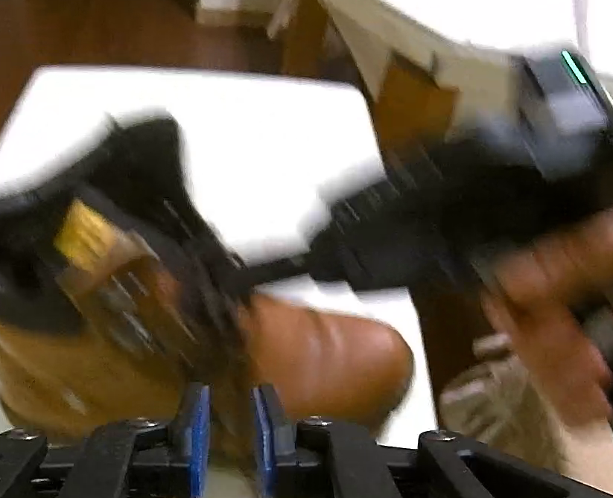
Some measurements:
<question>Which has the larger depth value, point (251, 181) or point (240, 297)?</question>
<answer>Point (251, 181).</answer>
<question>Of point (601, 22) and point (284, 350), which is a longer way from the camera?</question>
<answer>Point (601, 22).</answer>
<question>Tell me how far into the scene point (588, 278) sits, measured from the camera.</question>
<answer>Approximately 20.6 centimetres.</answer>
